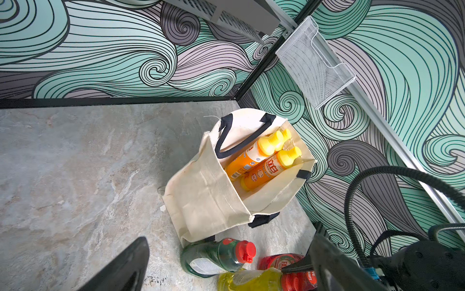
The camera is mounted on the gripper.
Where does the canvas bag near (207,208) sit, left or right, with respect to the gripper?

left

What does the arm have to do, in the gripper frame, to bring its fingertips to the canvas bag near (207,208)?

Left 40 millimeters / down 137 millimeters / forward 157 millimeters

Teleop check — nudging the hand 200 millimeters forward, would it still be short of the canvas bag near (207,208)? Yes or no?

No

